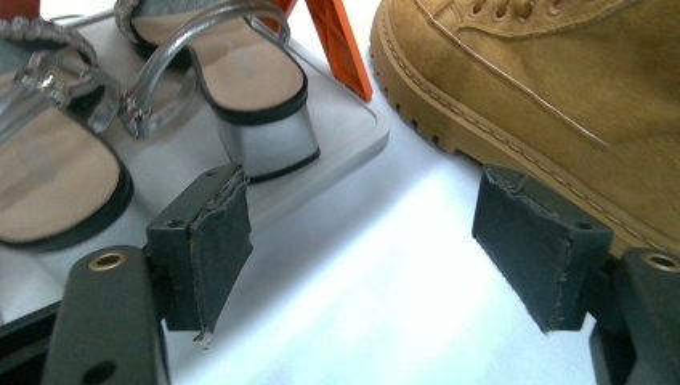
Operator: depth from camera for point [332, 114]
Measure in cm. Return JSON.
Robot: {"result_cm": 23.5}
Operator: How distant is the low grey tray near [345, 133] from the silver-strapped sandal near [241, 79]? Measure in cm. Return JSON.
Robot: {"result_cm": 7.7}
Operator: Which is farther away in this picture, the silver-strapped sandal near [241, 79] or the low grey tray near [345, 133]? Return JSON.
Robot: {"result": "low grey tray"}
Operator: Can you tell if point [230, 228] is closer to the camera than point [74, 74]? Return JSON.
Robot: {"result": true}
Operator: Distance of point [623, 350] from camera < 10 centimetres? Return JSON.
Robot: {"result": true}
